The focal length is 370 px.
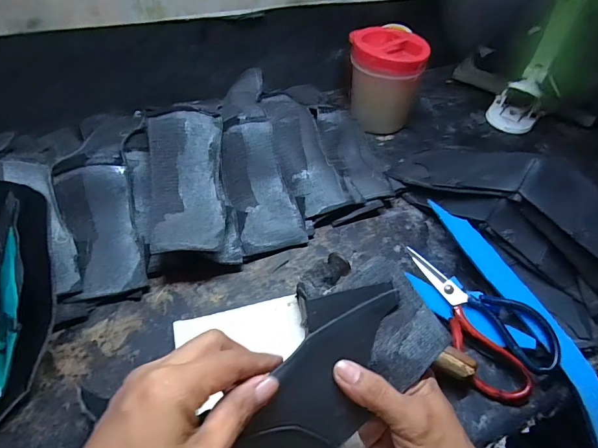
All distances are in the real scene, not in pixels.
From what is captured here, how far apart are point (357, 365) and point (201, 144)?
336mm

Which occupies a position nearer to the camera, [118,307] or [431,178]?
[118,307]

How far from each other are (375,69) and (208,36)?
27.7 cm

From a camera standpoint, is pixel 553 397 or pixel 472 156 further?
pixel 472 156

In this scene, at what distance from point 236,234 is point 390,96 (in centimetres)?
35.1

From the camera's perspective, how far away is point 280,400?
231mm

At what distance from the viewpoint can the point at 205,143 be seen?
471 millimetres

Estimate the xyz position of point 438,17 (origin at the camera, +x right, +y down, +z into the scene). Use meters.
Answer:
(0.249, -0.368, 0.651)

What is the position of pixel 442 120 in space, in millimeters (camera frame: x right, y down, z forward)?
(272, -196, 691)

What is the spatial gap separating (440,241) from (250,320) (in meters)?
0.28

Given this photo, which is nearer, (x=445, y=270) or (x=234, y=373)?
(x=234, y=373)

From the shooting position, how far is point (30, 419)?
1.160ft

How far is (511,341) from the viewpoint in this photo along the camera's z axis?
382 millimetres

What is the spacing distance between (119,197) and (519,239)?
0.49 m

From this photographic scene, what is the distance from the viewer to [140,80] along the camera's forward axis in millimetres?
630

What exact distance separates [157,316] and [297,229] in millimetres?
194

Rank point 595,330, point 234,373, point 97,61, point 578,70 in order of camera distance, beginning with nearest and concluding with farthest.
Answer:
point 234,373 < point 595,330 < point 97,61 < point 578,70

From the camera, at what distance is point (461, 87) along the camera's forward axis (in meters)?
0.77

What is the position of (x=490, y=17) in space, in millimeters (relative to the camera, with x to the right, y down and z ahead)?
(381, -412, 723)

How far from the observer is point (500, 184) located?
43.5 centimetres

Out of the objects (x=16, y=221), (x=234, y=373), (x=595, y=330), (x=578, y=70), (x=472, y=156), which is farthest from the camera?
(x=578, y=70)

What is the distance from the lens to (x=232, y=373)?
0.20m

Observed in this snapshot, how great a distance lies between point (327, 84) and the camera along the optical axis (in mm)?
771
